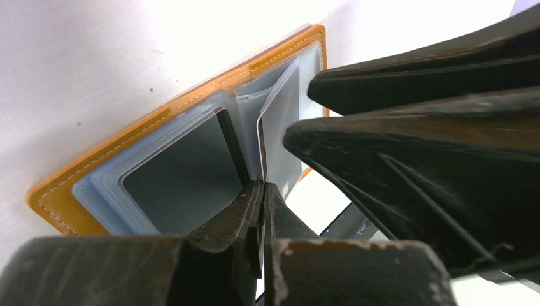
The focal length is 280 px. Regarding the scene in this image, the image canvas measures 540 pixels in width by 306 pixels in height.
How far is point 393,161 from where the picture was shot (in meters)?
0.092

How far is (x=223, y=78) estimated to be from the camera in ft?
0.418

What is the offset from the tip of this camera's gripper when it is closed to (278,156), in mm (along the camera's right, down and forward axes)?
(8, -16, 16)

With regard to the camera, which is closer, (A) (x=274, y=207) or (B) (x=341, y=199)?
(A) (x=274, y=207)

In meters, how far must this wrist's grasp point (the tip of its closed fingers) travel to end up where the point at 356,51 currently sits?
0.121

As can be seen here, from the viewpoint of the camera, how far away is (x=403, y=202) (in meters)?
0.102

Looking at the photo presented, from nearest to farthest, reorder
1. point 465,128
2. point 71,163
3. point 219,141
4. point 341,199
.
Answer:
point 465,128, point 71,163, point 219,141, point 341,199

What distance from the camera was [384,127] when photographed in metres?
0.089

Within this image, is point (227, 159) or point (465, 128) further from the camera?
point (227, 159)

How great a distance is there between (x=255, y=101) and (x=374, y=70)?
0.193 feet

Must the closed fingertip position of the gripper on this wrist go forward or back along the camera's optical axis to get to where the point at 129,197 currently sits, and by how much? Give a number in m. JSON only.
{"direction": "back", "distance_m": 0.039}

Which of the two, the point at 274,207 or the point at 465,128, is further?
the point at 274,207

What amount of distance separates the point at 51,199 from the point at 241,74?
0.091 meters

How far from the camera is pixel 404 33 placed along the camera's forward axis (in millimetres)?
236

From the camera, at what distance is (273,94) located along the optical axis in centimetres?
14.4

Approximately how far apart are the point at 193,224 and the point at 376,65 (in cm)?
11.4

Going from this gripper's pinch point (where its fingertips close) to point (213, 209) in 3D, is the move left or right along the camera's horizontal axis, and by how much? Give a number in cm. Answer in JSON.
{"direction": "left", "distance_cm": 2.8}

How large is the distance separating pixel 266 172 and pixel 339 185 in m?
0.052

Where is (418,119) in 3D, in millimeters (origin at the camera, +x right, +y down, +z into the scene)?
(45, -11, 86)

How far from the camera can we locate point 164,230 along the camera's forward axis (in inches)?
5.04

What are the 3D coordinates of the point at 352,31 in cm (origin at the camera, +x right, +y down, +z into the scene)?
(5.3, -8.3, 18.4)

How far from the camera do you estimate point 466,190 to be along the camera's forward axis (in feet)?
0.276

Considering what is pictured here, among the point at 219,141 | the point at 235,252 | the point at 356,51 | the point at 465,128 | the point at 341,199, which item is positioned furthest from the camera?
the point at 341,199

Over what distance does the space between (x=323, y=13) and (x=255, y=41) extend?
0.052 m

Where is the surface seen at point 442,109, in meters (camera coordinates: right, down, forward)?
(0.052, -0.014, 0.084)

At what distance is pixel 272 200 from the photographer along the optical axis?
11.0 centimetres

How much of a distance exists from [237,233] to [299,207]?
0.156 m
